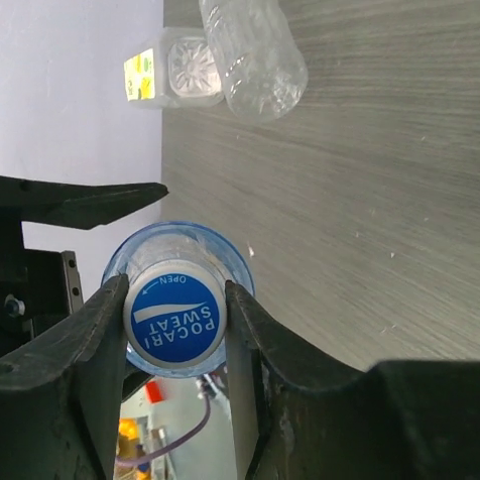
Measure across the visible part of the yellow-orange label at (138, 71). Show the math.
Physical size ≈ 5.2 cm
Endpoints: (138, 54), (140, 99)
Size in the image = √((140 − 138)² + (99 − 54)²) = 45 px
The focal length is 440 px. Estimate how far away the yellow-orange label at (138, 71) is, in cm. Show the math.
Distance from the camera = focal length × physical size / size in the image = 440 × 5.2 / 45 = 50.8 cm
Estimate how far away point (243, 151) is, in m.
0.470
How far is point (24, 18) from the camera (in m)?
0.661
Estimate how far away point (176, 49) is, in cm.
46.2
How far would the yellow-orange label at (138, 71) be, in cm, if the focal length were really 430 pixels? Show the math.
Distance from the camera = focal length × physical size / size in the image = 430 × 5.2 / 45 = 49.7 cm
